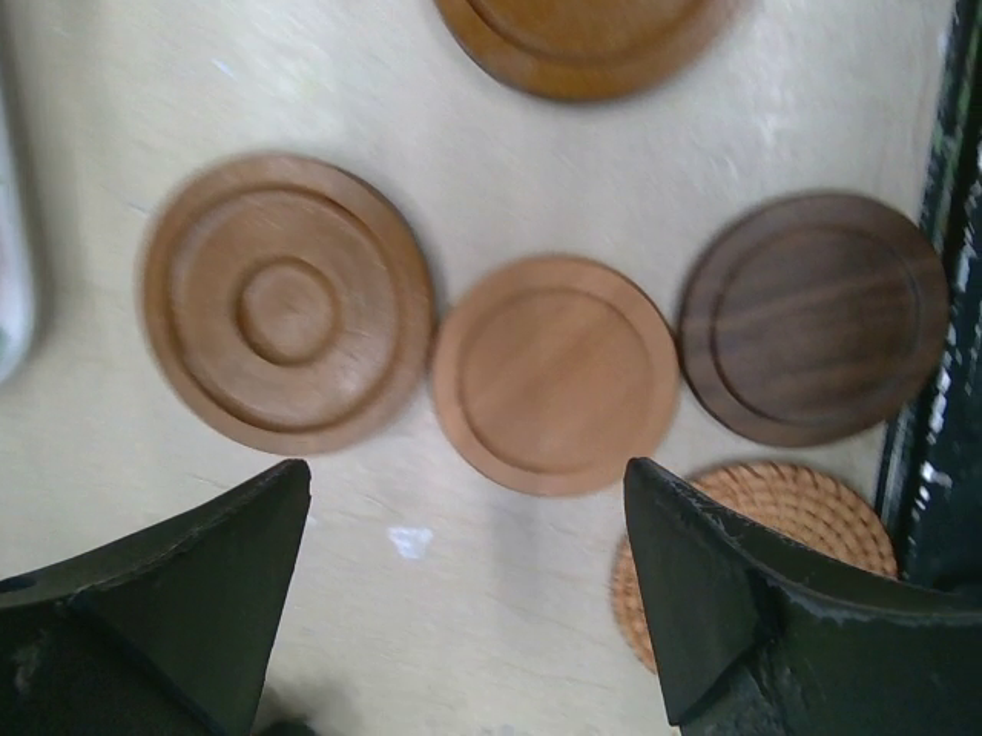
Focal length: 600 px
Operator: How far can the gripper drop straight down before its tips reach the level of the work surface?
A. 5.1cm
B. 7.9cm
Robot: B.
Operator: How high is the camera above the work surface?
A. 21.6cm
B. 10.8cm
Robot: A.
